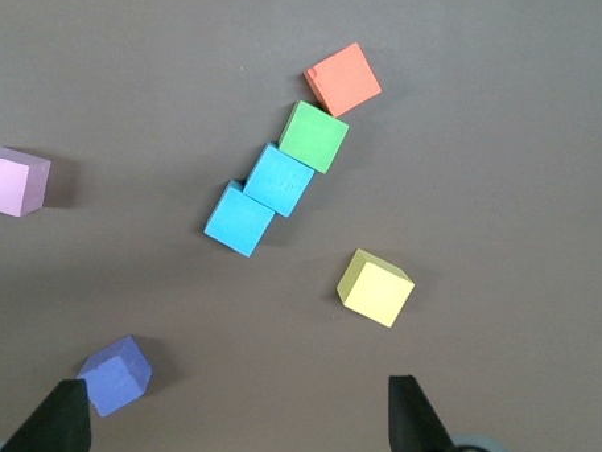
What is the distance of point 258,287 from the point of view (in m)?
0.649

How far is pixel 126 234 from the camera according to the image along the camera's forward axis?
2.031 feet

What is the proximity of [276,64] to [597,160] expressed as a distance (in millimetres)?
414

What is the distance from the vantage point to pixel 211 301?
64.8 centimetres

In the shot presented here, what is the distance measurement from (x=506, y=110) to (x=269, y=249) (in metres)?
0.333

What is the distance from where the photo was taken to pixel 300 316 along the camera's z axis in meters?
0.662

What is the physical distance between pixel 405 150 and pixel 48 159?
16.93 inches

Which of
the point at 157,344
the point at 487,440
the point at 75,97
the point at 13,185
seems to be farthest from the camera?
the point at 487,440

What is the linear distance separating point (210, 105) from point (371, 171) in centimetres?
20.9

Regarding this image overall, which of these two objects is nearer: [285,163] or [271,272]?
[285,163]

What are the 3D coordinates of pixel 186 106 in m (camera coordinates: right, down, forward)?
(-0.135, -0.141, 0.590)

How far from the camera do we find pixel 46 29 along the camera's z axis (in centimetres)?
55.6

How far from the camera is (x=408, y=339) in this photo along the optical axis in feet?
2.235

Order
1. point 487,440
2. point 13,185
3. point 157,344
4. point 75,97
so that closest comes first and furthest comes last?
point 13,185, point 75,97, point 157,344, point 487,440

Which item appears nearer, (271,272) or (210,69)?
(210,69)

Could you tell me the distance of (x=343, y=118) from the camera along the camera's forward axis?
608 mm

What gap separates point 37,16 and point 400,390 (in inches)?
23.46

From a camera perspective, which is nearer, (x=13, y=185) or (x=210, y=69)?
(x=13, y=185)

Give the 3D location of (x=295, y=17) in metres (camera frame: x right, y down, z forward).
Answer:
(-0.007, -0.240, 0.577)

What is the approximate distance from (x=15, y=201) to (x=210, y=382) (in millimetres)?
330

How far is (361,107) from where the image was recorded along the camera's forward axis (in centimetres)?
60.7

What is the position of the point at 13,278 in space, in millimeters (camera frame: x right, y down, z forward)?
(-357, 65, 618)

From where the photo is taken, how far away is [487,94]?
61.5 cm
